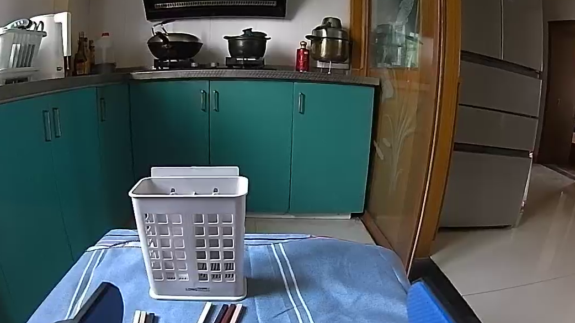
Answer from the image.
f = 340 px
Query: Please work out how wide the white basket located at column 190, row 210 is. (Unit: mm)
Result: Approximately 133 millimetres.
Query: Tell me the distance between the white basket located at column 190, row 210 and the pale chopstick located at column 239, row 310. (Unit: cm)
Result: Approximately 14.6 centimetres.
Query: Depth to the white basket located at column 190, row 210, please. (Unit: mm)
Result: Approximately 396 millimetres.
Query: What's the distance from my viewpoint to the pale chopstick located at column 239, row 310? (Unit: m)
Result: Approximately 0.423 metres.
